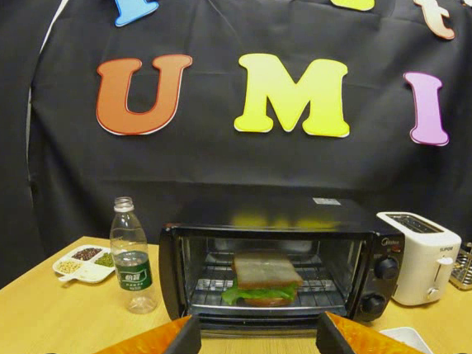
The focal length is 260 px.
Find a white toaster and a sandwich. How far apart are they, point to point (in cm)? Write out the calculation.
White toaster: pixel (431, 241), depth ≈ 38.2 cm
Sandwich: pixel (266, 282), depth ≈ 36.3 cm
Offset across the image ≈ 28.7 cm
Depth offset = 38.2 - 36.3 = 1.9 cm
Straight-line distance = √(offset across the image² + depth offset²) = √(28.7² + 1.9²) = 28.8 cm
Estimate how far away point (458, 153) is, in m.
0.721
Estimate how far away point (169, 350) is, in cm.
9.9
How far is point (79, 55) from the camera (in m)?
0.567
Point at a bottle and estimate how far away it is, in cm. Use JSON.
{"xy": [126, 231], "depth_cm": 34.6}
